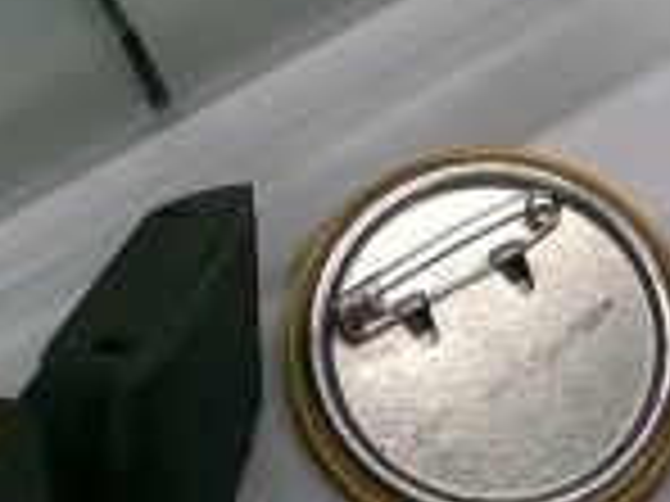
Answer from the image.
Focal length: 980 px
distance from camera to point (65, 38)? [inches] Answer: 3.5 inches
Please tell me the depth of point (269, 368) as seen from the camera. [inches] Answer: 4.2 inches
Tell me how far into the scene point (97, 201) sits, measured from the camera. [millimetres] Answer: 116 millimetres
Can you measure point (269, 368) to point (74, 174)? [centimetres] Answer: 3.3 centimetres
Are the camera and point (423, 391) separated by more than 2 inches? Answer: Yes
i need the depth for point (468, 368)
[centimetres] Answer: 10.4 centimetres
